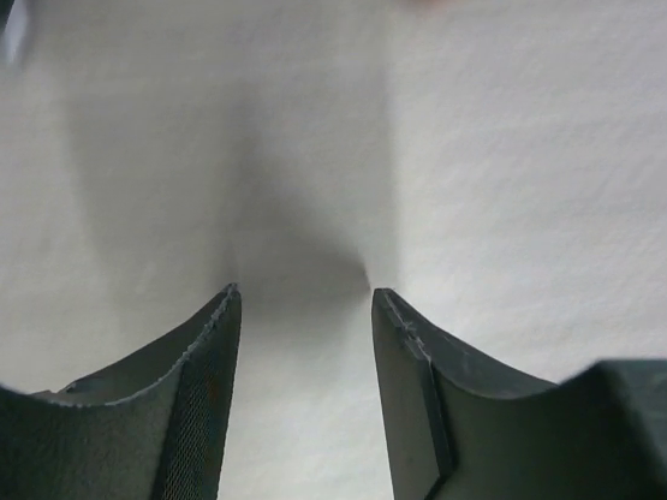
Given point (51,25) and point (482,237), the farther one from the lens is point (482,237).
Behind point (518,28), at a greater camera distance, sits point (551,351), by 34 millimeters.
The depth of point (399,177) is 149 millimeters.
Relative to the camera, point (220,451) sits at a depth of 113 millimeters.
